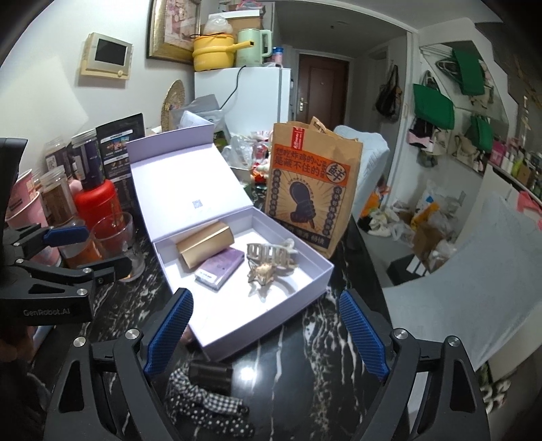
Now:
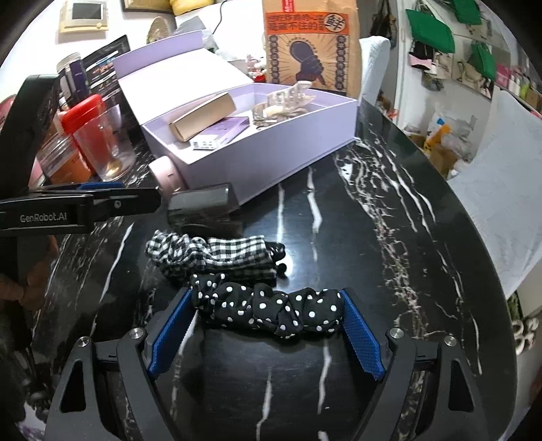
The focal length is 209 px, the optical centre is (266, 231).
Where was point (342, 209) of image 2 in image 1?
[297, 366]
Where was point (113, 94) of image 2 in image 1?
[125, 177]
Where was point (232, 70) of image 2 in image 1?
[235, 184]
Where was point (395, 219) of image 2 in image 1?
[331, 375]
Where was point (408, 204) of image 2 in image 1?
[346, 361]
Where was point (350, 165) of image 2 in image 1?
[313, 324]
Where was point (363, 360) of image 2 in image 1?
on the gripper
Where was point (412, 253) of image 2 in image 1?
[334, 398]
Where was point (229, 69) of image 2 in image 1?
[232, 182]
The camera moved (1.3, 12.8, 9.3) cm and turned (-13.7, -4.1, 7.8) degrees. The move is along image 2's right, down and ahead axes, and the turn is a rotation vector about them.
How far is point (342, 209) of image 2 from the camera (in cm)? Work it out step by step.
Match in image 1: (297, 366)
Lens distortion: too large to triangulate
Depth ≈ 16.7 cm
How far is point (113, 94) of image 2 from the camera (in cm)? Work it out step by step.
Match in image 1: (125, 177)
Lens distortion: too large to triangulate
Depth ≈ 29.2 cm
